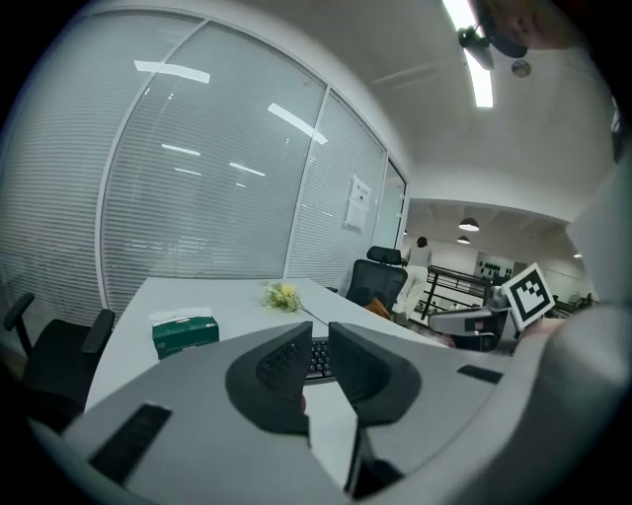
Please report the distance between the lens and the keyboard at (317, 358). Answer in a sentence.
The camera is 33.2 cm from the keyboard at (317, 358).

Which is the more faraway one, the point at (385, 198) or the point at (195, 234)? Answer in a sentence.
I think the point at (385, 198).

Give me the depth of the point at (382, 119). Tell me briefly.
Somewhere near 135.1 cm.

